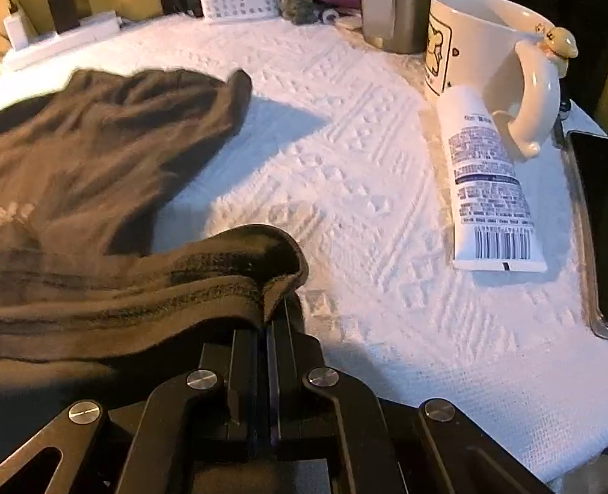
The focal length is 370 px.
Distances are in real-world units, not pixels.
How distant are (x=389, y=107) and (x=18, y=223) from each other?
0.864 feet

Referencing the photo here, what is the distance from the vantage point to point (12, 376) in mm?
112

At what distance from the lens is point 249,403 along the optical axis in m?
0.08

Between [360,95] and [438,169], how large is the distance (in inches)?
3.71

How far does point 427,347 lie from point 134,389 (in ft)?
0.38

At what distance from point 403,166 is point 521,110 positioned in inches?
3.14

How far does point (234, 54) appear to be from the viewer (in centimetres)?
32.3

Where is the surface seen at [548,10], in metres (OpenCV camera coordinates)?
(0.514, -0.447, 0.510)

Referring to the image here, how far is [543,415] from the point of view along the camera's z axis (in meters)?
0.12

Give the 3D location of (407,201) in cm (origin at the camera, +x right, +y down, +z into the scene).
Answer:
(5.5, -2.3, 19.0)

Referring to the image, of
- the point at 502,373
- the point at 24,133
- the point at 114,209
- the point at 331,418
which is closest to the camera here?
the point at 331,418

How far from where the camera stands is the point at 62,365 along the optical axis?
4.71 inches

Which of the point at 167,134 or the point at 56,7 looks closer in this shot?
the point at 167,134

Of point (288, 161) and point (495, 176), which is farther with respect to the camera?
point (288, 161)

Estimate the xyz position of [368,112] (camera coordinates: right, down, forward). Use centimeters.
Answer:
(4.7, -9.2, 24.4)

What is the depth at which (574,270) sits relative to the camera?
0.16 meters

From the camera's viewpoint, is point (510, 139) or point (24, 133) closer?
point (510, 139)

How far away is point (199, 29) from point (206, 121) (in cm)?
26.1

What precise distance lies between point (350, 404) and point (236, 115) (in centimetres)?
19.5

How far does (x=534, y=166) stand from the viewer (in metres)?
0.20

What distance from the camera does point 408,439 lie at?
7.0 centimetres

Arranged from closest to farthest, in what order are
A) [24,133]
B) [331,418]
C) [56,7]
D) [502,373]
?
[331,418], [502,373], [24,133], [56,7]

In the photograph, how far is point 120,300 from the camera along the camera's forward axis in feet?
0.45
